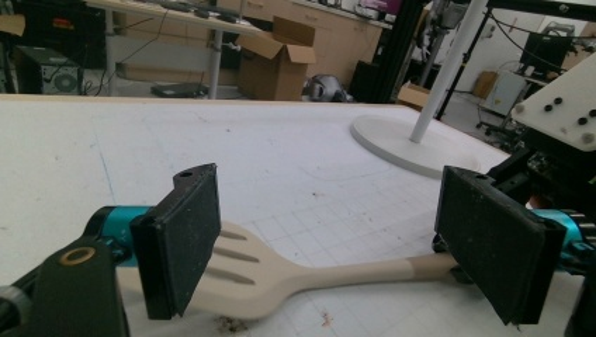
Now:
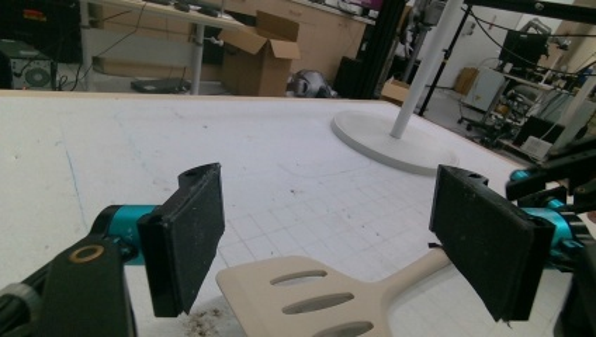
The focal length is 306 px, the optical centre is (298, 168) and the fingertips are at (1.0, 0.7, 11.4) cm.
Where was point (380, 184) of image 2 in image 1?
[400, 188]
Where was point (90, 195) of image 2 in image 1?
[124, 195]
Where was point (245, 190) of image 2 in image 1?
[268, 192]
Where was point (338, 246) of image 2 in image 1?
[360, 249]
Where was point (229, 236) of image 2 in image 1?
[255, 237]
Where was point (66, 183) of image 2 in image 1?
[102, 183]
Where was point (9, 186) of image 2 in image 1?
[51, 185]
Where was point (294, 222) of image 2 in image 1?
[317, 224]
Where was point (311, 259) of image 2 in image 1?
[334, 261]
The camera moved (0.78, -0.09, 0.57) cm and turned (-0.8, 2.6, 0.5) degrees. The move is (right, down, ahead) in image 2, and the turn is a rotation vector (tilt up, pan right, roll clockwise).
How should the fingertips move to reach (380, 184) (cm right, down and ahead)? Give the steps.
Same point in image 1: (400, 188)
Lens distortion: small
With the camera's turn undone = (400, 188) rotated by (0.8, -2.6, -0.5) degrees = (385, 183)
Shift in x = 385 − 380 = 5 px, too small to triangulate
Depth by eye ≈ 36.3 cm
Right of the camera = (x − centre x) × depth / focal length = (380 − 298) × 36.3 / 306 = 9.7 cm
Down from the camera = (y − centre y) × depth / focal length = (184 − 168) × 36.3 / 306 = 1.9 cm
From the fingertips = (right, down, depth) − fingertips = (9.7, 1.9, 36.3) − (1.0, 0.7, 11.4) = (8.7, 1.2, 24.9) cm
Between the fingers? no
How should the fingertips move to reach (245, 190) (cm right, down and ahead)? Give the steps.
Same point in image 1: (268, 192)
Lens distortion: small
With the camera's turn undone = (268, 192) rotated by (0.8, -2.6, -0.5) degrees = (254, 188)
Shift in x = 254 − 245 = 9 px, too small to triangulate
Depth by eye ≈ 28.6 cm
Right of the camera = (x − centre x) × depth / focal length = (245 − 298) × 28.6 / 306 = -5.0 cm
Down from the camera = (y − centre y) × depth / focal length = (190 − 168) × 28.6 / 306 = 2.1 cm
From the fingertips = (right, down, depth) − fingertips = (-5.0, 2.1, 28.6) − (1.0, 0.7, 11.4) = (-6.0, 1.4, 17.2) cm
Between the fingers? no
